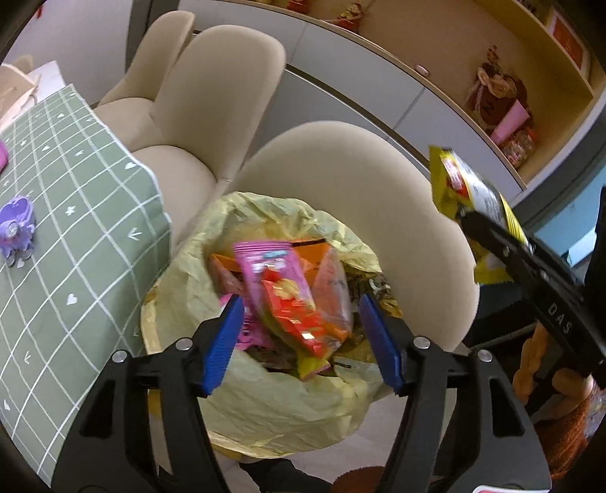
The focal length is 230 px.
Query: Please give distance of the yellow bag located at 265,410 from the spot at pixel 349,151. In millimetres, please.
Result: 266 mm.
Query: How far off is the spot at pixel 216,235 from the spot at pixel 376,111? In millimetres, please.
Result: 632 mm.
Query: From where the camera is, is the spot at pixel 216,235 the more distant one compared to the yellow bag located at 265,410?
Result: Yes.
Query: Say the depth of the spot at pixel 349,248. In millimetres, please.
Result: 265 mm.
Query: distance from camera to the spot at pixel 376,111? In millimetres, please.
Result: 596 mm.
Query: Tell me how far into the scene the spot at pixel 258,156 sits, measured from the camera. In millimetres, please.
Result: 304 mm.
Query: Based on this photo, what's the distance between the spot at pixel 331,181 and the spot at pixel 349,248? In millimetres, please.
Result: 84 mm.
